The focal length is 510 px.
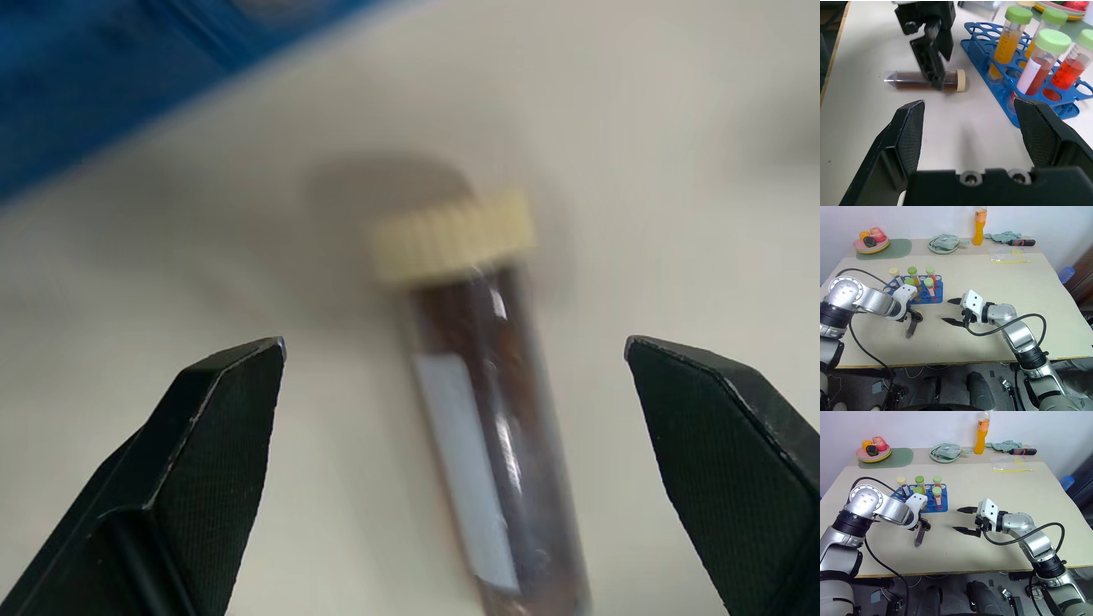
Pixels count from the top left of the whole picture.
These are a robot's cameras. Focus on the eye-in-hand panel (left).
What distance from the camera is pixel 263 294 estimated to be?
4.67 inches

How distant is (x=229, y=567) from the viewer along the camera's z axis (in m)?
0.07

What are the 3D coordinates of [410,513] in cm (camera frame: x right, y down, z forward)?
(0.1, 5.1, 12.8)

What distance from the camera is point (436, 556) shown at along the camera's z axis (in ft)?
0.43

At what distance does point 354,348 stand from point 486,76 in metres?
0.07

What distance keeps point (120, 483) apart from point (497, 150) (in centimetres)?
9.6

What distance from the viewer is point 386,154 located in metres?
0.11

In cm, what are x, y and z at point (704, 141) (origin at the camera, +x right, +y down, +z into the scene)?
(6.7, -3.9, 11.4)

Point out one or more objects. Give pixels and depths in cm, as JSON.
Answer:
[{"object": "loose test tube", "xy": [481, 425], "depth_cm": 11.3}]

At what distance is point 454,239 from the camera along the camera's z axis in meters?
0.10

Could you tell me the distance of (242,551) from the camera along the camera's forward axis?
0.08 metres

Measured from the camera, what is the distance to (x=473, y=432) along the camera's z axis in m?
0.11

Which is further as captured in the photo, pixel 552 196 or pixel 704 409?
pixel 552 196

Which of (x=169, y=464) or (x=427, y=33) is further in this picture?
(x=427, y=33)

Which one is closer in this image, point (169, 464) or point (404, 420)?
point (169, 464)

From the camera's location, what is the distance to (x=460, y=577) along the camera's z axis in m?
0.13

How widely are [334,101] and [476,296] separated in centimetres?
5.4

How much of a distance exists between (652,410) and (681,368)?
1.3 cm
